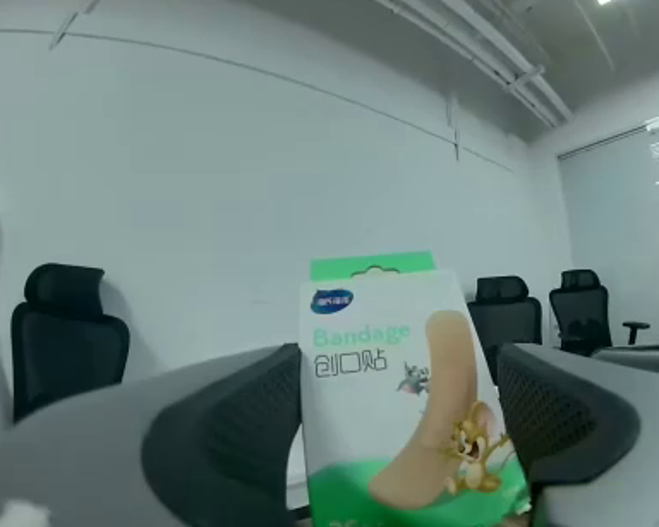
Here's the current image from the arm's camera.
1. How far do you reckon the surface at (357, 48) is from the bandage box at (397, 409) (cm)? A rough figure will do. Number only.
193
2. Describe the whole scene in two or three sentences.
A gripper with two dark, textured fingers holds a white and green box of bandages with cartoon characters on the front. Behind it is a room with plain white walls and several black office chairs with headrests. White pipes run along the ceiling at the upper right.
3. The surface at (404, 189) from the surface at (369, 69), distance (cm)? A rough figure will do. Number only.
85
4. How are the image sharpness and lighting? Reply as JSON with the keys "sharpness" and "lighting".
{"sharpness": "slightly soft, but the large print is readable", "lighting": "even and a little dim, with a cool tint"}
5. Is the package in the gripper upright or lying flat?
It is upright, with its front facing the camera.
